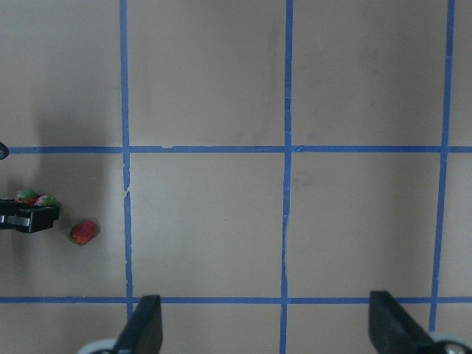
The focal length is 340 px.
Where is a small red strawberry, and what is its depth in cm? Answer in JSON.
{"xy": [82, 232], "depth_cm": 50.3}
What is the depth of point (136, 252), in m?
0.533
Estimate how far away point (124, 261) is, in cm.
53.4
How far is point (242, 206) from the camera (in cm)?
52.6
